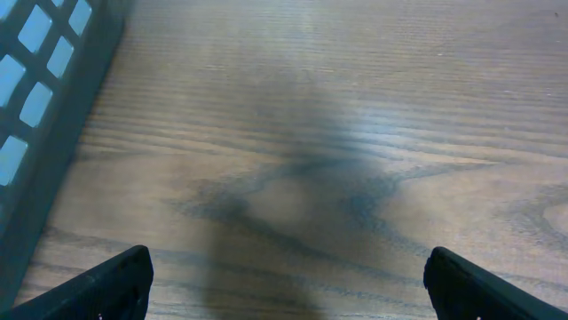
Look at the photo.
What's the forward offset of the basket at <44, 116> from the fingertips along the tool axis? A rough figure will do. about 4 inches
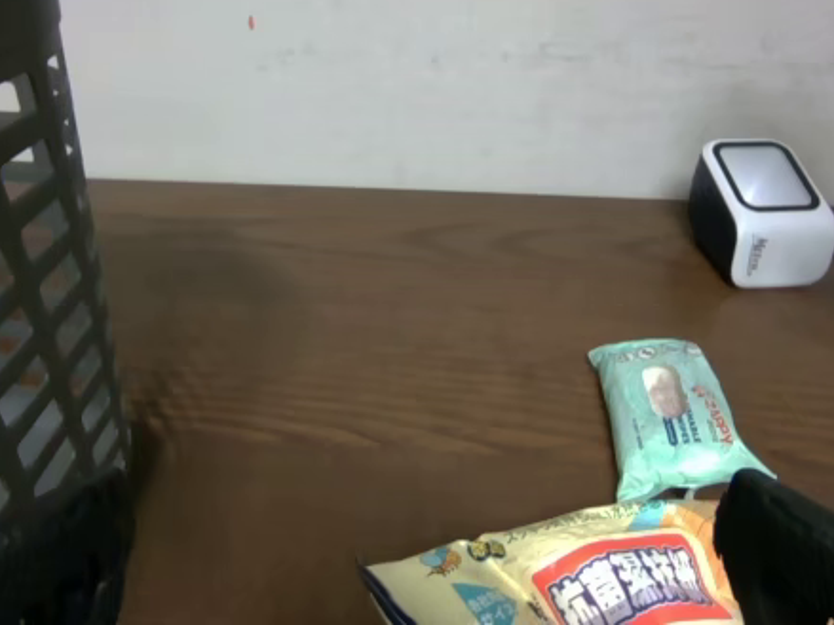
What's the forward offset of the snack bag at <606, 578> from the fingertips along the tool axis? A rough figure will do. about 4 inches
